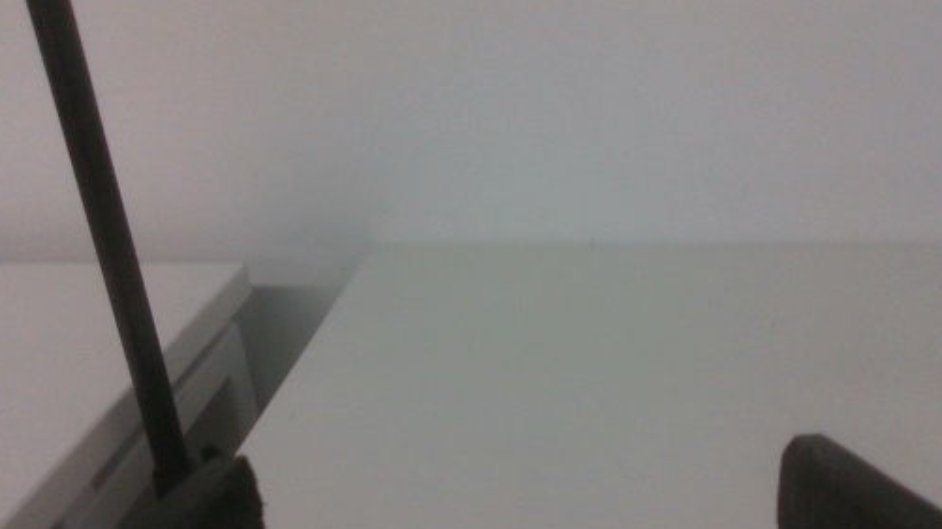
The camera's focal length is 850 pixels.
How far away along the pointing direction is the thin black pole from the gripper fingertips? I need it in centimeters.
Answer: about 31.9 centimeters
